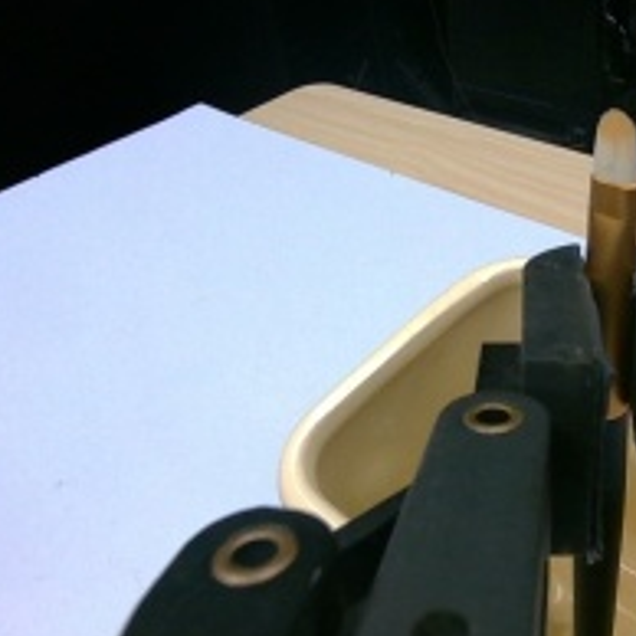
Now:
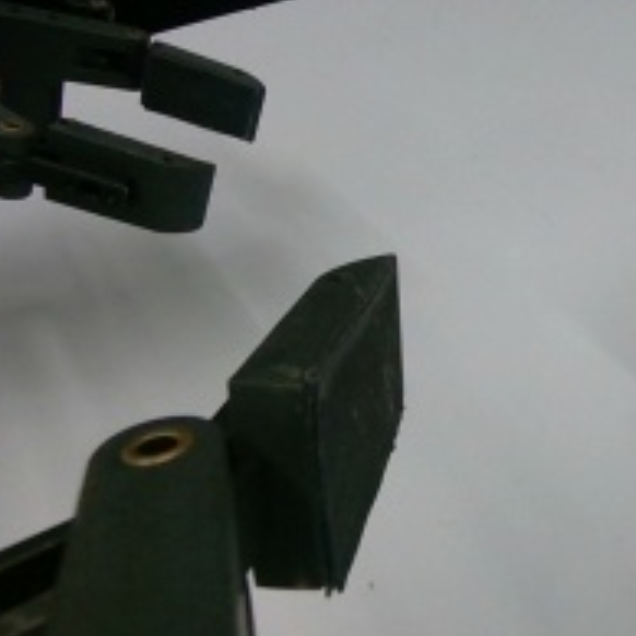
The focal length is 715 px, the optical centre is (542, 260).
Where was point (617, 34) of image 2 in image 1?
[284, 228]
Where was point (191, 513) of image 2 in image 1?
on the gripper
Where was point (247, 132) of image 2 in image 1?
out of view
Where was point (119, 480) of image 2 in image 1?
on the gripper
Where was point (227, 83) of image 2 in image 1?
out of view
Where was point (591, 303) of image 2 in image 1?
out of view
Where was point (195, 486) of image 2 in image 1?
on the gripper
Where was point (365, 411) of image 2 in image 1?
on the gripper
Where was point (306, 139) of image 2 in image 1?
out of view
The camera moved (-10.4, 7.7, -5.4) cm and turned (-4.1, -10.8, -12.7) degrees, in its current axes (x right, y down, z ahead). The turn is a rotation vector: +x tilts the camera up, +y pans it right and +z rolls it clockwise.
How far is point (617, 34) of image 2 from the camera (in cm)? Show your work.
Same point in image 1: (284, 228)
Lens distortion: small
With the camera's turn undone = (284, 228) rotated by (4.1, 10.8, 12.7) degrees = (444, 140)
Disparity in x = 444 - 617 = -173 px
Pixels from centre = 444 - 542 = -98 px
Depth = (focal length * move right - pixels from centre * move ahead) / disparity = (715 * (-10.4) - (-98) * (-5.4)) / (-173) = (-7436 - 529.2) / (-173) = -7965.2 / (-173) = 46.0 cm
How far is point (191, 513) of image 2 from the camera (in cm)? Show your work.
Same point in image 1: it moves with the camera, so can't triangulate
Depth: about 5.6 cm
